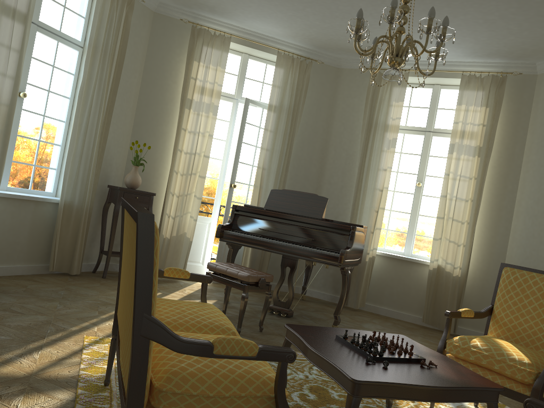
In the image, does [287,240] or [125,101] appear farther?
[125,101]

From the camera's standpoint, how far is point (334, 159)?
7.11 m

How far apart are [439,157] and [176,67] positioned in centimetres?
391

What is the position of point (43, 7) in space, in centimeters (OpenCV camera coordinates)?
(-252, -216, 519)

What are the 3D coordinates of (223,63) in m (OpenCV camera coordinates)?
(-0.66, -1.92, 6.44)

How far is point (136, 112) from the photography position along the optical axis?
626 centimetres

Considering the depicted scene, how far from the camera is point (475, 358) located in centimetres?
298

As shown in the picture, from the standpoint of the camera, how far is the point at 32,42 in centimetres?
511

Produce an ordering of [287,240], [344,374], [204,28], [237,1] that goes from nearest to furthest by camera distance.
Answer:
[344,374]
[287,240]
[237,1]
[204,28]

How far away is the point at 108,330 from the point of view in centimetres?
374

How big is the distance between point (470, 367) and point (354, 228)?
82.3 inches

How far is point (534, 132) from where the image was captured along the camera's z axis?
5.95 m

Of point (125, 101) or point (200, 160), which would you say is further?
point (200, 160)

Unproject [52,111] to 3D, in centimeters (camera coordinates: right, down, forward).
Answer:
(-256, -108, 550)

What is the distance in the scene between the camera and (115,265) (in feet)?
20.5

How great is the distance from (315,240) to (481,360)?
2349mm

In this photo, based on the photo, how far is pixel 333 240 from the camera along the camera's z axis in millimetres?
4973

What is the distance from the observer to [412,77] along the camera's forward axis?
6.74 meters

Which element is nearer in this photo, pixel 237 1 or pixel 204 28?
pixel 237 1

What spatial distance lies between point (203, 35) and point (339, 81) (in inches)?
85.8

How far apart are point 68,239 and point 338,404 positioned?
375 cm

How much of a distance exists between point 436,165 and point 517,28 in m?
2.15

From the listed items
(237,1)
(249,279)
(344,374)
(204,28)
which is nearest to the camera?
(344,374)
